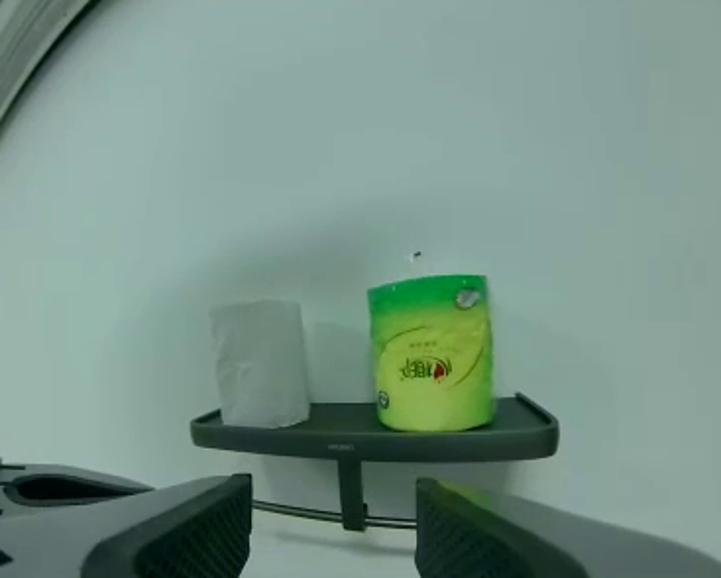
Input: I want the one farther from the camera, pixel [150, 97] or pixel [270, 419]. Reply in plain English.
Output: That's pixel [150, 97].
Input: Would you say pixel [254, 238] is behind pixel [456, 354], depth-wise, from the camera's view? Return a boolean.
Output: true
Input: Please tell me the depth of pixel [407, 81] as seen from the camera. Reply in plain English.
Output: Pixel [407, 81] sits about 0.308 m away.
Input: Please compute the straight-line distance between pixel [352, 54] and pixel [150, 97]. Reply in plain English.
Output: About 0.386 m, straight-line.
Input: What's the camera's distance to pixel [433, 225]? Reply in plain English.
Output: Estimated at 0.283 m.
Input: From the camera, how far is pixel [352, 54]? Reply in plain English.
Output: That's 0.331 m.
